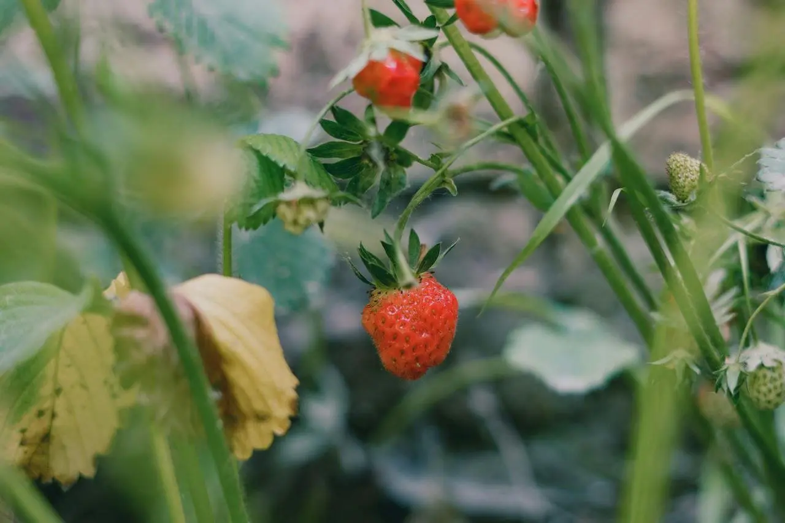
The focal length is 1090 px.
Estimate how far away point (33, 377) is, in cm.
29.2
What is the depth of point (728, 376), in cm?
29.2
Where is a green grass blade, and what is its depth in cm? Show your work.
Pixel: (586, 181)
Edges: (486, 304), (681, 90)
Size in the image = √((681 - 486)² + (304 - 90)²) = 290 px
Actual size ≈ 7.3 cm
Depth = focal length · actual size / size in the image = 1090 · 7.3 / 290 = 27.4 cm
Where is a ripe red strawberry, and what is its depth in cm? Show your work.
Pixel: (409, 309)
Edges: (389, 237), (417, 378)
Size in the image = √((417 - 389)² + (378 - 237)²) = 144 px
Actual size ≈ 4.0 cm
Depth = focal length · actual size / size in the image = 1090 · 4.0 / 144 = 30.3 cm
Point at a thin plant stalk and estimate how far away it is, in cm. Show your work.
Pixel: (549, 178)
Edges: (431, 5), (650, 338)
Size in the image = √((650 - 431)² + (338 - 5)²) = 399 px
Actual size ≈ 10.9 cm
Depth = focal length · actual size / size in the image = 1090 · 10.9 / 399 = 29.8 cm
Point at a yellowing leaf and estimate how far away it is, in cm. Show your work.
Pixel: (244, 358)
Edges: (219, 276), (268, 447)
Size in the image = √((268 - 219)² + (447 - 276)²) = 178 px
Actual size ≈ 4.5 cm
Depth = focal length · actual size / size in the image = 1090 · 4.5 / 178 = 27.6 cm
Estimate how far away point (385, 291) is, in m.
0.307
